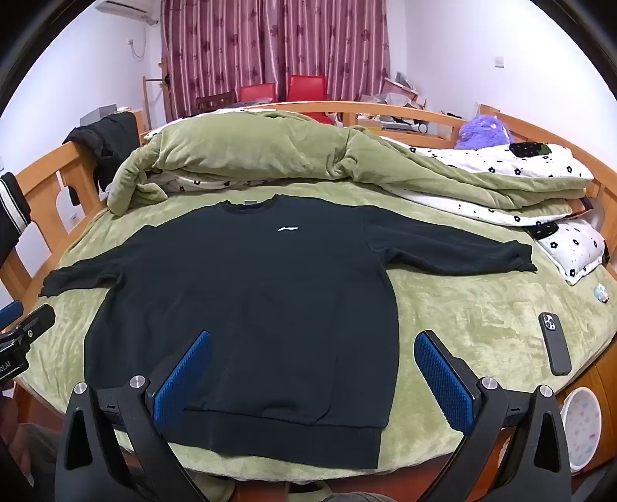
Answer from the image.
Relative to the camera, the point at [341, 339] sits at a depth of 32.1 centimeters.
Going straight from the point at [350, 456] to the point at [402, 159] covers 76.4 centimeters.
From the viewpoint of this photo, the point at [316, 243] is 49.7 centimeters away.
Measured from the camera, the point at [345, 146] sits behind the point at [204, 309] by 37.7 centimeters.
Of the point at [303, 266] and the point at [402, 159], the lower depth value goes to the point at [303, 266].
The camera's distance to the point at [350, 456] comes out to 20.2 centimeters.
